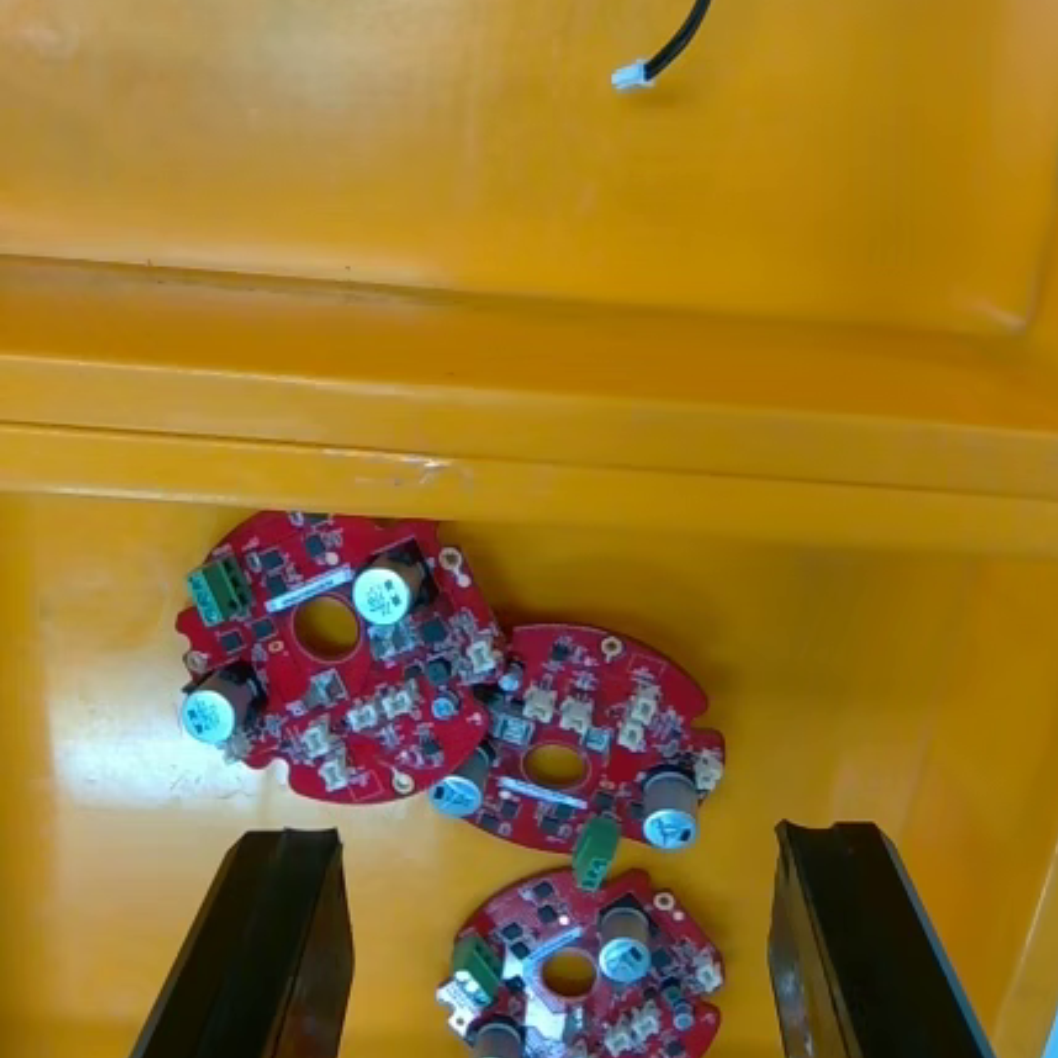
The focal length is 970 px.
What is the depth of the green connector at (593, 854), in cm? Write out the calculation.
Actual size ≈ 2.3 cm
Edges: (582, 889), (607, 814)
Size in pixels = sqrt((607 - 582)^2 + (889 - 814)^2) = 79 px
Distance from the camera = focal length * actual size / size in pixels = 970 * 2.3 / 79 = 28.2 cm
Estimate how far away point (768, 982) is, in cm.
33.2
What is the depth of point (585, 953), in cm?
31.9
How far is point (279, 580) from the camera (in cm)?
27.1
